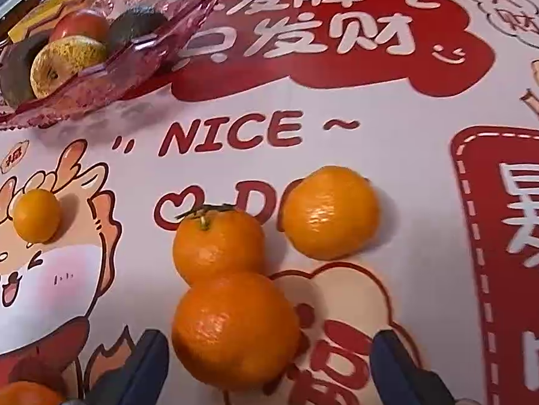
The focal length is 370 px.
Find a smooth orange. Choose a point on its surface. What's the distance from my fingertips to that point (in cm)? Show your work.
Where the fingertips would meet: pixel (272, 339), depth ≈ 12.9 cm
Smooth orange: pixel (236, 333), depth ≈ 11.6 cm
Ahead = object depth − fingertip depth = 11.6 − 12.9 = -1.3 cm
Right of the fingertips ≈ -1.2 cm
Down from the fingertips ≈ -0.6 cm
Total distance = √(ahead² + right² + down²) = √((-1.3)² + (-1.2)² + (-0.6)²) = 1.9 cm
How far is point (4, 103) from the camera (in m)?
0.252
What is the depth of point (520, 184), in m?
0.159
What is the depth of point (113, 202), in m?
0.210
